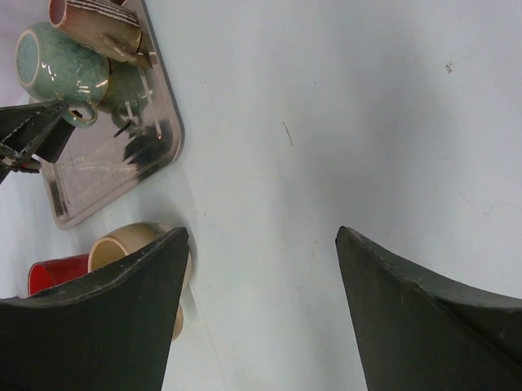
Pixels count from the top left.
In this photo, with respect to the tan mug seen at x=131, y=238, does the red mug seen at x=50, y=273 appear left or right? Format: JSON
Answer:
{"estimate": "left"}
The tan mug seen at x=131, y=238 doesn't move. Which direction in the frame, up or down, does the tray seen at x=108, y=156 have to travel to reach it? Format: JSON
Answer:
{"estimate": "down"}
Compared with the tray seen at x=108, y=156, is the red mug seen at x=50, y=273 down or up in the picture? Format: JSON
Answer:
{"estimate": "down"}
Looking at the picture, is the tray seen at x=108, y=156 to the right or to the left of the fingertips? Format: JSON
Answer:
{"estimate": "left"}
